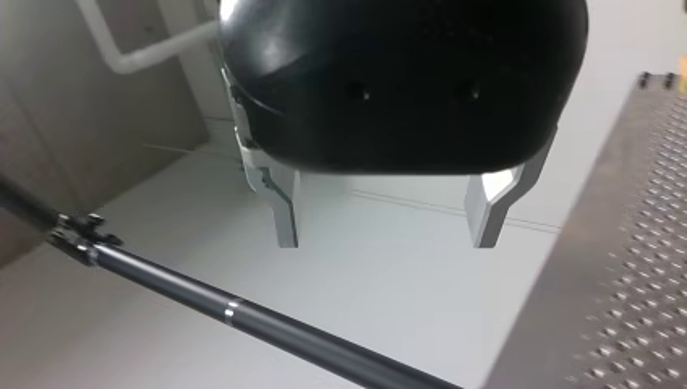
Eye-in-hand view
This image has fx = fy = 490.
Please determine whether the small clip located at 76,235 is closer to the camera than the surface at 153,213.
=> Yes.
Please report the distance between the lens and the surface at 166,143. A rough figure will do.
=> Roughly 2.5 m.
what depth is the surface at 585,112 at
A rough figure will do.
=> Roughly 1.3 m.
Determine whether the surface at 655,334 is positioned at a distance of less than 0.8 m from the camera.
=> Yes.
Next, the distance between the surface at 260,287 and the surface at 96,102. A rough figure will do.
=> Roughly 1.3 m.
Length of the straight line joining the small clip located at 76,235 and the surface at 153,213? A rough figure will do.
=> Roughly 1.6 m.
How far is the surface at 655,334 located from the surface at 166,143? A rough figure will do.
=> Roughly 2.5 m.
